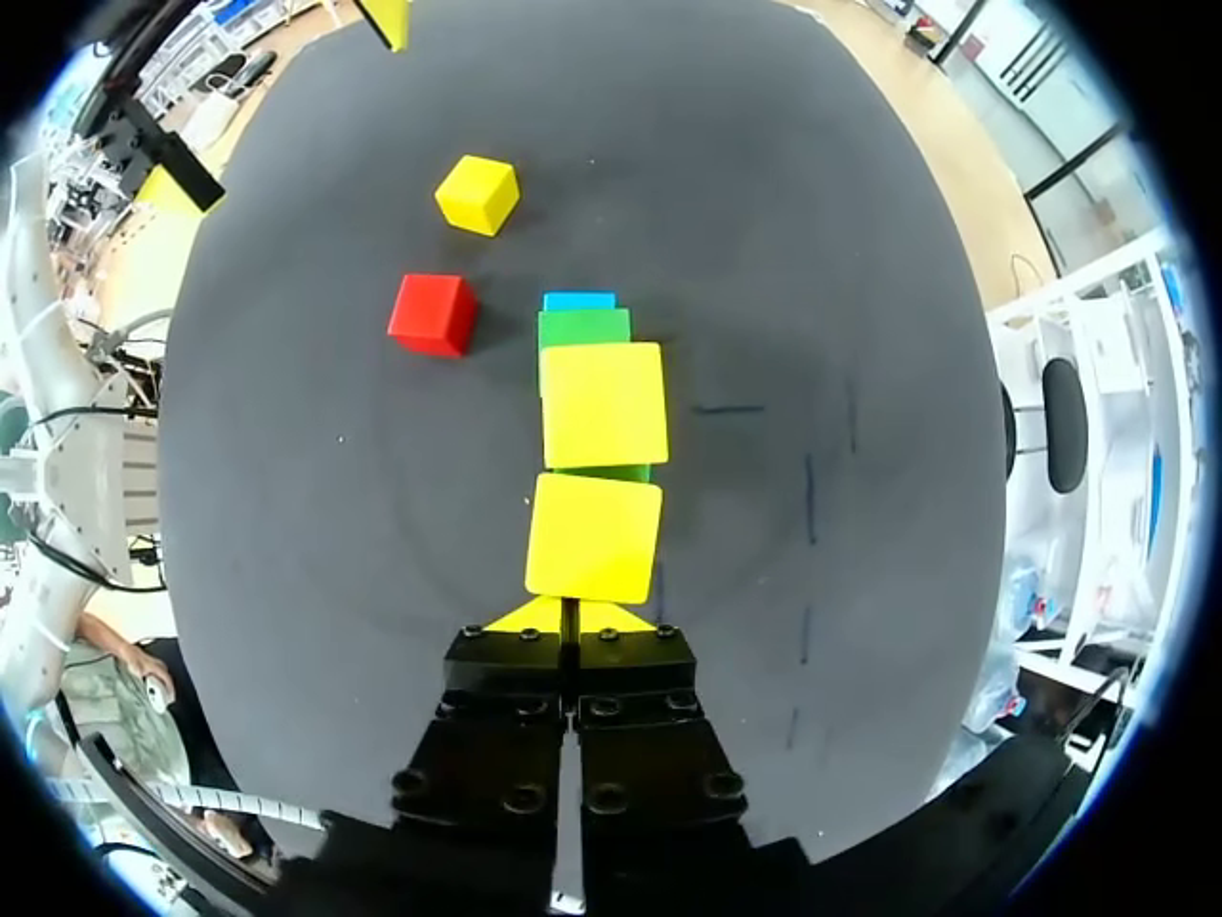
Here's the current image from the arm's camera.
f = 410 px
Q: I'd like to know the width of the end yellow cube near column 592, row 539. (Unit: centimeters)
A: 3.0 centimeters.
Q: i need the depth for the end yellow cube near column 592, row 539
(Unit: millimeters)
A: 93 millimeters.
